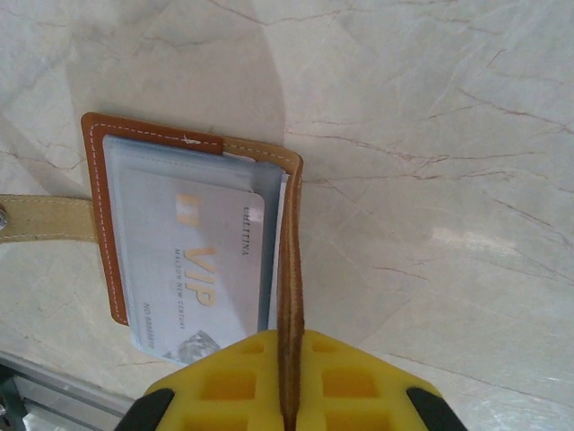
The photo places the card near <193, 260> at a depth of 12.9 cm.
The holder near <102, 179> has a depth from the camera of 13.5 cm.
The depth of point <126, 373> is 20.6 cm.
